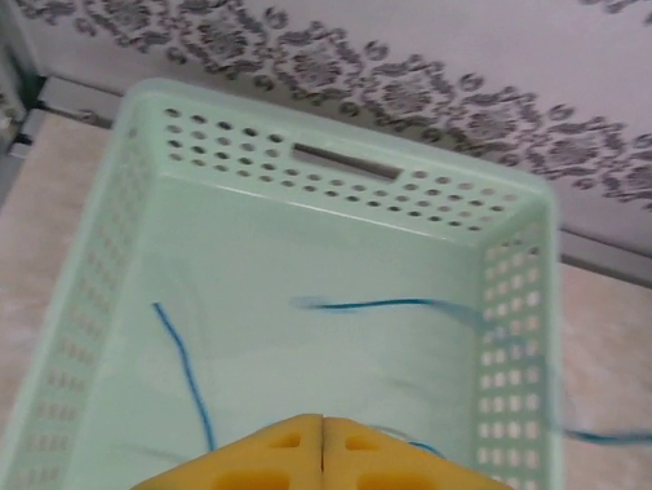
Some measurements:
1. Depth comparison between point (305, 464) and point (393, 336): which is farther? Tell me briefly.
When point (305, 464) and point (393, 336) are compared by camera distance, the farther is point (393, 336).
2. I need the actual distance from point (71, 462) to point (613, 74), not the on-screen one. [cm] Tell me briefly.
Point (613, 74) lies at a distance from point (71, 462) of about 36 cm.
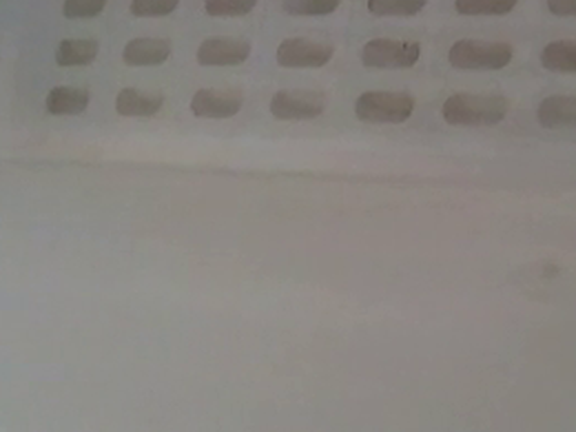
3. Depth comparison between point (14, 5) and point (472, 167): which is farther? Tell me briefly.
When point (14, 5) and point (472, 167) are compared by camera distance, the farther is point (14, 5).
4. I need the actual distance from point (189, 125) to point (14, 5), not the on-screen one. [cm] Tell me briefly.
Point (14, 5) lies at a distance from point (189, 125) of about 5 cm.
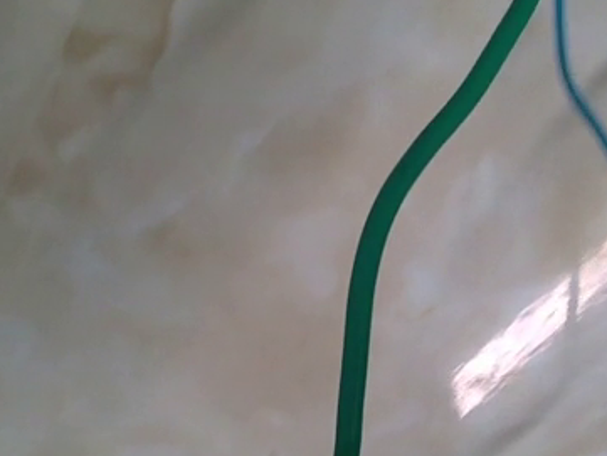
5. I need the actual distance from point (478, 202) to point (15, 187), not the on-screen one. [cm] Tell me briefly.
Point (15, 187) lies at a distance from point (478, 202) of about 11 cm.
